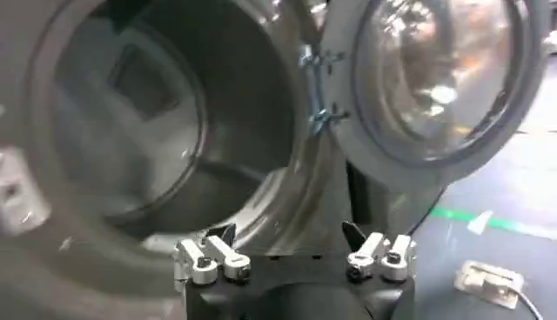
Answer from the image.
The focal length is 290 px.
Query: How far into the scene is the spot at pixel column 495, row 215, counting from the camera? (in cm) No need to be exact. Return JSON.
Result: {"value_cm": 99}
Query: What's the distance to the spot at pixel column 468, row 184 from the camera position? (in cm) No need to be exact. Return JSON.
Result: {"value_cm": 120}
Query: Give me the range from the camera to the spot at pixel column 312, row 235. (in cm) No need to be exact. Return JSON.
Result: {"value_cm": 64}
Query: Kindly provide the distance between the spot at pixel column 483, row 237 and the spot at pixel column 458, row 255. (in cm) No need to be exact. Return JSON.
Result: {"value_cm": 12}
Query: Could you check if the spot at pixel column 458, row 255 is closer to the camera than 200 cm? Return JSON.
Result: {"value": true}
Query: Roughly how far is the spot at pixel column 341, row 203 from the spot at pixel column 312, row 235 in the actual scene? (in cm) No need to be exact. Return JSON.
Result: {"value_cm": 12}
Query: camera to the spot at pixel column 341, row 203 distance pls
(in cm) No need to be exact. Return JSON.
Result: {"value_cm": 71}
